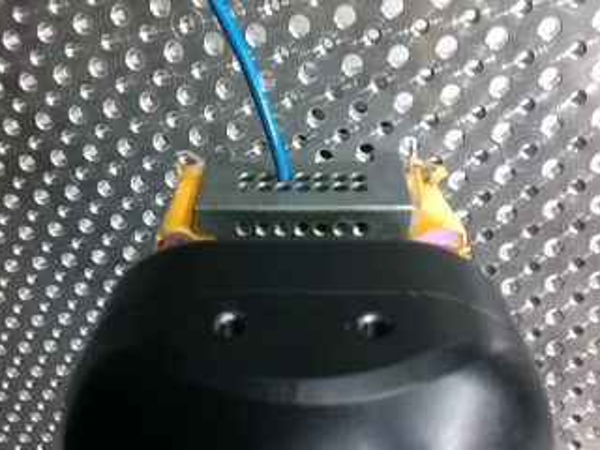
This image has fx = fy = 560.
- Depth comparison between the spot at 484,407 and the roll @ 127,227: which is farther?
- I can't see the roll here.
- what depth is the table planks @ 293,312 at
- I can't see the table planks here.
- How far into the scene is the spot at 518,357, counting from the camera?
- Approximately 0.080 metres.
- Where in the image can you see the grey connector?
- 306,214
